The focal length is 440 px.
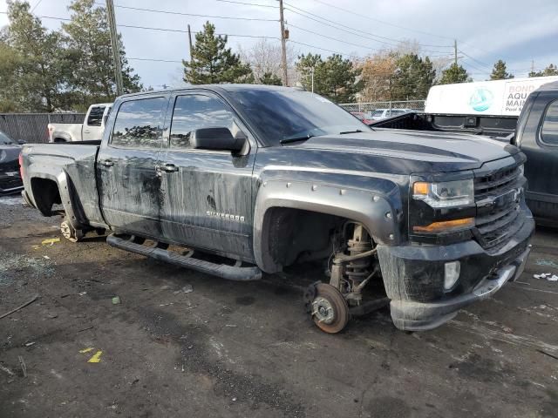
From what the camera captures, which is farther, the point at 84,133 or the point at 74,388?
the point at 84,133

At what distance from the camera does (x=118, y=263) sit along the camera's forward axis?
5184mm

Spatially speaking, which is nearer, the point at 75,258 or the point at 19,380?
the point at 19,380

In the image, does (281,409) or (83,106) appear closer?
(281,409)

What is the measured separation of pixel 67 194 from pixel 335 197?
3683 millimetres

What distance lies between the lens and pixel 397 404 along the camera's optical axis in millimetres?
2568

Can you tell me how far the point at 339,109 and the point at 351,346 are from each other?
2468 millimetres

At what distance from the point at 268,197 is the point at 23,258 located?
386 centimetres

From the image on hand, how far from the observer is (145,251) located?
4430mm

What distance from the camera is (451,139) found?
3.56m

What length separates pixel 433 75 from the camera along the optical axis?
45.4 meters

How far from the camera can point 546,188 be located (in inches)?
207

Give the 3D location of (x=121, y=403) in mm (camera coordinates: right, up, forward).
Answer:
(-950, -1176, 2645)

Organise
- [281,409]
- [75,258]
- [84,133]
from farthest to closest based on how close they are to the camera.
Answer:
[84,133]
[75,258]
[281,409]

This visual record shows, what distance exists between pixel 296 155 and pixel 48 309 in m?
2.69

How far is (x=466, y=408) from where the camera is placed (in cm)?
251

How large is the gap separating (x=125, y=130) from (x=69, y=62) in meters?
33.9

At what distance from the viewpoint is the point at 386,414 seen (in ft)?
8.16

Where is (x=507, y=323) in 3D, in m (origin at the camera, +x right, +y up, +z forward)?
(1.81, -0.91, 3.47)

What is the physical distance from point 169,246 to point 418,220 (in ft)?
11.8

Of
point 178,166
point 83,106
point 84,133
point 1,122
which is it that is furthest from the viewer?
point 83,106

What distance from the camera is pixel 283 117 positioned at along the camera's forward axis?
12.2 ft

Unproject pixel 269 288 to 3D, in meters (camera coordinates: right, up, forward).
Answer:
(-0.09, -0.79, 4.34)
